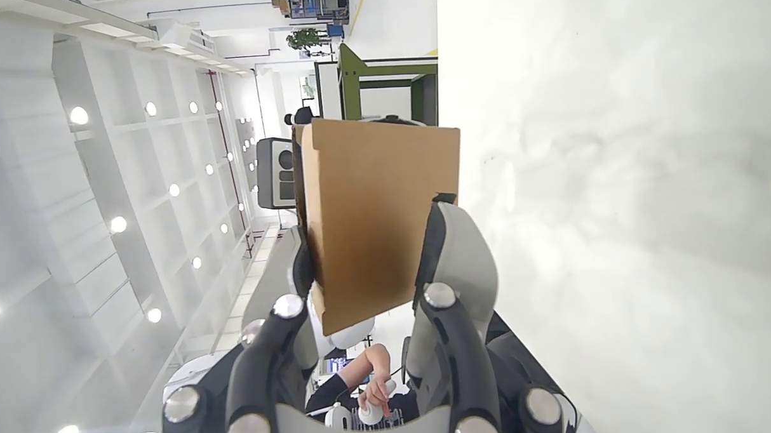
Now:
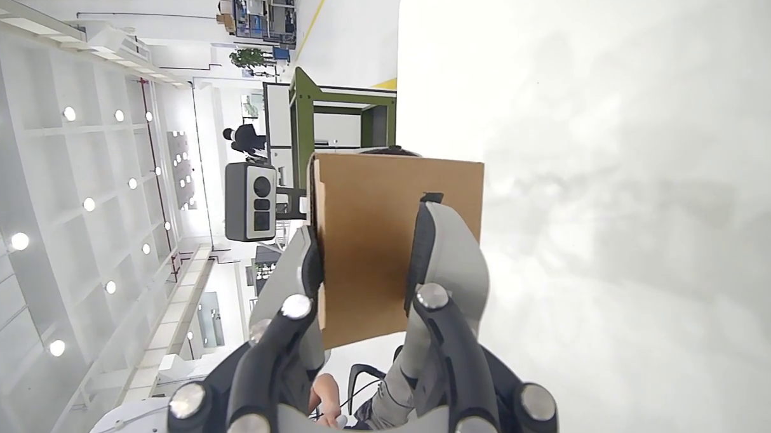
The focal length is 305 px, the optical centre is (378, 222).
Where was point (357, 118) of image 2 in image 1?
[407, 90]
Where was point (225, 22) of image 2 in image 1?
[280, 5]
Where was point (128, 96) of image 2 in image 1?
[199, 88]
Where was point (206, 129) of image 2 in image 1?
[270, 114]
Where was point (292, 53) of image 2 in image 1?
[346, 28]
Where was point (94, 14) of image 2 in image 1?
[162, 12]
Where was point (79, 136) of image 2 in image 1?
[160, 128]
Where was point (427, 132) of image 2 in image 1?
[466, 97]
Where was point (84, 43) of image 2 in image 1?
[156, 41]
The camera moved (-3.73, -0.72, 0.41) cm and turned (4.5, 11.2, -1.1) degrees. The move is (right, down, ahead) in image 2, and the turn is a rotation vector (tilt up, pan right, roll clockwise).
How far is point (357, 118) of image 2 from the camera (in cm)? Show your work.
In image 1: (407, 90)
Lens distortion: small
Without the rotation = (407, 90) rotated by (-4.5, -11.2, 1.1) degrees = (349, 118)
Shift in x = 349 - 357 = -8 px, too small to triangulate
Depth: about 128.2 cm
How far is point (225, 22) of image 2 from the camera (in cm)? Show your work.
In image 1: (280, 5)
Lens distortion: small
Without the rotation = (280, 5) rotated by (-4.5, -11.2, 1.1) degrees = (221, 21)
Shift in x = 221 - 225 = -4 px, too small to triangulate
Depth: about 406.5 cm
